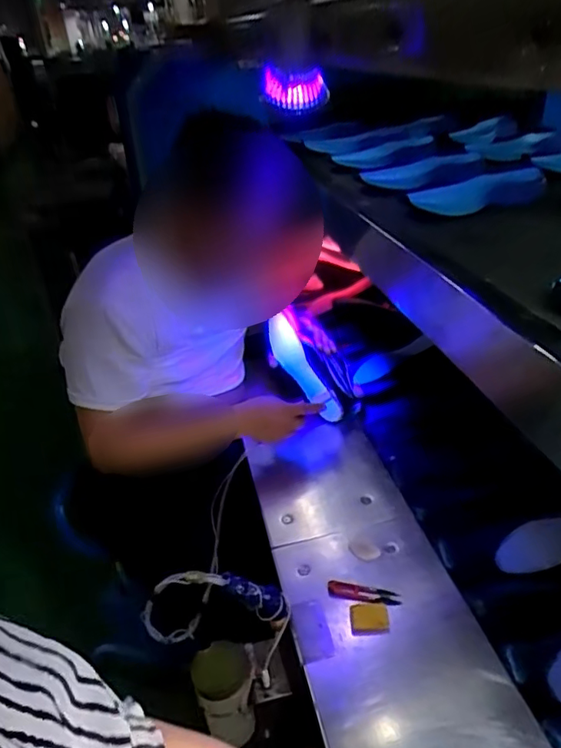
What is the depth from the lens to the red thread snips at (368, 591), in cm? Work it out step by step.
Edges: (327, 587), (400, 600)
Real size across the line of sight ≈ 10.5 cm
Size in the image = √((400 − 327)² + (600 − 587)²) = 74 px
Focal length ≈ 560 px
Depth = focal length × real size / size in the image = 560 × 10.5 / 74 = 79.5 cm
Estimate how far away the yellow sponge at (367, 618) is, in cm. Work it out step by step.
Edges: (349, 619), (389, 619)
Real size across the line of sight ≈ 5.3 cm
Size in the image = 389 − 349 = 40 px
Depth = focal length × real size / size in the image = 560 × 5.3 / 40 = 74.2 cm
